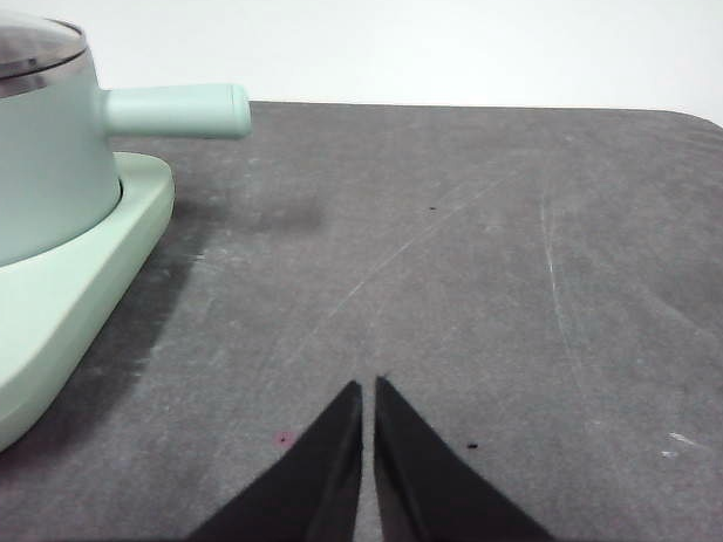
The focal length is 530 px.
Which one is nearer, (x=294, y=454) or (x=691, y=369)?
(x=294, y=454)

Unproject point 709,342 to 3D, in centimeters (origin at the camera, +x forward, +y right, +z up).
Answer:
(31.5, 20.8, -4.3)

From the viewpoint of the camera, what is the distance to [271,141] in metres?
0.574

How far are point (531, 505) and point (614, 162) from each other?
1.410 ft

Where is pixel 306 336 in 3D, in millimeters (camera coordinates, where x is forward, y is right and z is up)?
(311, -32, -39)

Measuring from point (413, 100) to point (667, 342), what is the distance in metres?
0.472

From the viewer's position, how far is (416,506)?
74 millimetres

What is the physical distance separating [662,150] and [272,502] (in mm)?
630

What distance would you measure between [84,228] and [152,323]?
6.6 centimetres

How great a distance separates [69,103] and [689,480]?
346 millimetres

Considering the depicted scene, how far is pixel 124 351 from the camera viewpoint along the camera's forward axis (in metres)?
0.297

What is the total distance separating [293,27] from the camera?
0.644 metres

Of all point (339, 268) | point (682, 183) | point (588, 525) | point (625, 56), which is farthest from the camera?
point (625, 56)

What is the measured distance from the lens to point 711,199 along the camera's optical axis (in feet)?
1.575

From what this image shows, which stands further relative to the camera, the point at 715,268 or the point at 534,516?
the point at 715,268

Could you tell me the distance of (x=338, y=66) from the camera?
667mm

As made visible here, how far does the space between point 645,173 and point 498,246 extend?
0.743 feet

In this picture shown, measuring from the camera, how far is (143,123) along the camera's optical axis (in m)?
0.297

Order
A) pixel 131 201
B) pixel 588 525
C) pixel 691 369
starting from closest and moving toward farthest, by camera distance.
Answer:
pixel 588 525
pixel 691 369
pixel 131 201

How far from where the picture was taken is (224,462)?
0.239m

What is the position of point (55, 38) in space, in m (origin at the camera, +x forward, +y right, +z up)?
(0.276, -0.159, 0.121)

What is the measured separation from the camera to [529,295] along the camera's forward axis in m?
0.350
